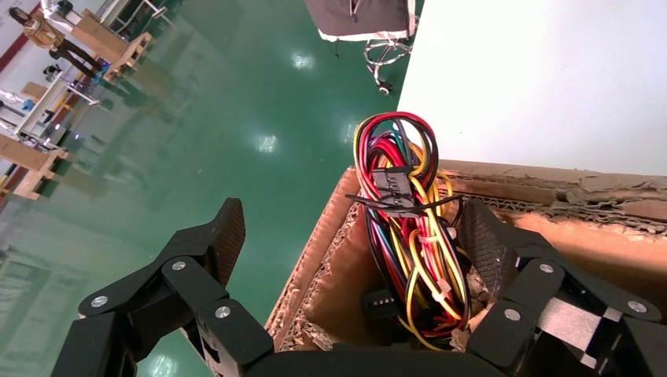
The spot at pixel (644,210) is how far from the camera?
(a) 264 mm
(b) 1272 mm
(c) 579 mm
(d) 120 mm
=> d
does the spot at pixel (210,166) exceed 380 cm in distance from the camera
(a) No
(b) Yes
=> a
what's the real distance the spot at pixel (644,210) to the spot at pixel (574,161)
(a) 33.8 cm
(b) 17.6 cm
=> a
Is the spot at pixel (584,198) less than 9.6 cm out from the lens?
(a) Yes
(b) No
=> b
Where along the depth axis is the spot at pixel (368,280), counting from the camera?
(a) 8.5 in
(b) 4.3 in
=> a
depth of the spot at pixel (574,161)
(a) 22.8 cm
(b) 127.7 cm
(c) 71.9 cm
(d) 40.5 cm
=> d
